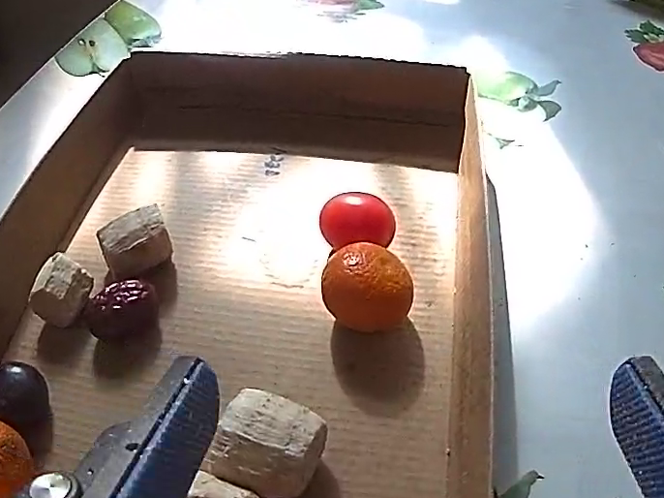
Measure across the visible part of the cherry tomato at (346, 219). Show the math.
Actual size ≈ 3.2 cm
Endpoints: (319, 221), (394, 218)
Apparent size = √((394 − 319)² + (221 − 218)²) = 75 px
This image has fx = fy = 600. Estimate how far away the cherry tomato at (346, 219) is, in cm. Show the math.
Distance = focal length × actual size / apparent size = 600 × 3.2 / 75 = 25.6 cm
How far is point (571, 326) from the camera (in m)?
0.245
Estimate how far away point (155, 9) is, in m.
0.409
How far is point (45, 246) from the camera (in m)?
0.248
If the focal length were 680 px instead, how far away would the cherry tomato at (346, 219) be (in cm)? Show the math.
Distance = focal length × actual size / apparent size = 680 × 3.2 / 75 = 29.0 cm
